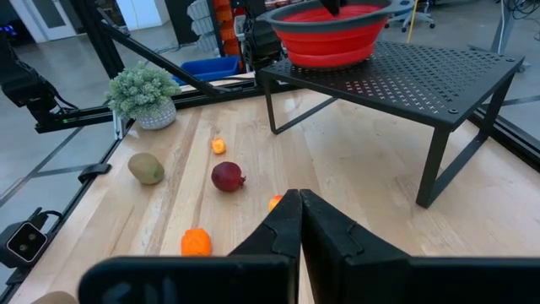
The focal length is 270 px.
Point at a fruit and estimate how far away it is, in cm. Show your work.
Pixel: (145, 167)
Opposite edges: (134, 155), (159, 181)
Apparent size = √((159 - 134)² + (181 - 155)²) = 36 px
Physical size ≈ 6.5 cm
Depth = focal length · physical size / apparent size = 270 · 6.5 / 36 = 48.8 cm
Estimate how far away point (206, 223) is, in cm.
40.0
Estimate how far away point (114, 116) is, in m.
0.658
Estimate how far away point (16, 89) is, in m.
0.656
